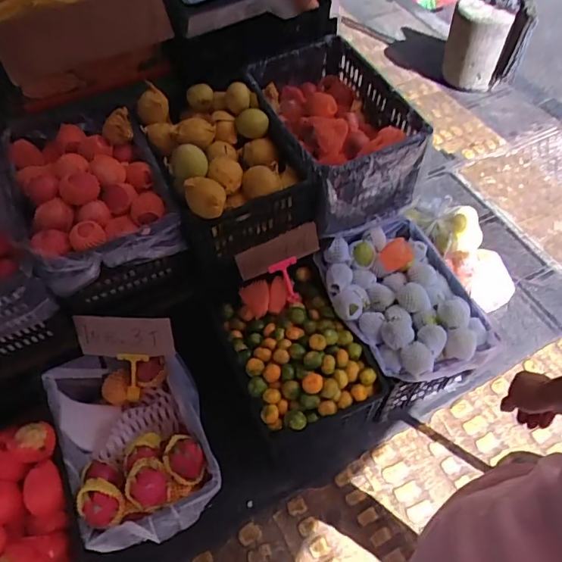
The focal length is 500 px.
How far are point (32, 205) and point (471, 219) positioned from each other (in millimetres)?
1503

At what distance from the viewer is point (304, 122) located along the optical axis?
151.0cm

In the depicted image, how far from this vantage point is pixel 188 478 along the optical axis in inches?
48.12

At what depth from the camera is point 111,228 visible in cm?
120.9

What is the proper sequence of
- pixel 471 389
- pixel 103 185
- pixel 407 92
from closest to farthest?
pixel 103 185
pixel 471 389
pixel 407 92

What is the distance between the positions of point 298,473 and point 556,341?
0.977 meters

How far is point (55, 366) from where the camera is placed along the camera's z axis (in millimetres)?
1378

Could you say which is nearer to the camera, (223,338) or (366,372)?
(366,372)

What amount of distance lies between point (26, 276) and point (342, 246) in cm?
85.1

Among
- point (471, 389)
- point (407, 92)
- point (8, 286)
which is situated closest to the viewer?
point (8, 286)

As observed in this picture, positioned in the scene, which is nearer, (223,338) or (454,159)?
(223,338)

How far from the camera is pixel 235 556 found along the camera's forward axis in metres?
1.345

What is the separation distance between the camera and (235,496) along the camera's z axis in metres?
1.454

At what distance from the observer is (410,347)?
1.337 m

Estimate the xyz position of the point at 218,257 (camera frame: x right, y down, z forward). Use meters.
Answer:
(-0.170, -0.065, 1.372)

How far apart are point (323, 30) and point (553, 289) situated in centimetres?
121.2

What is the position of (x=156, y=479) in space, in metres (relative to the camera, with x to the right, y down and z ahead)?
(-0.295, 0.471, 1.192)

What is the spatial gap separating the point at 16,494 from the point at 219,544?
0.550m

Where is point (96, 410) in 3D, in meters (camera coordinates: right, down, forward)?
(-0.520, 0.364, 1.419)

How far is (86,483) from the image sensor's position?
117.3cm

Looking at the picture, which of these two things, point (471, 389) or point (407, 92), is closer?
point (471, 389)

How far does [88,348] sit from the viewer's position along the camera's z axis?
138.0 cm

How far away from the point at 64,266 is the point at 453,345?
0.998 meters
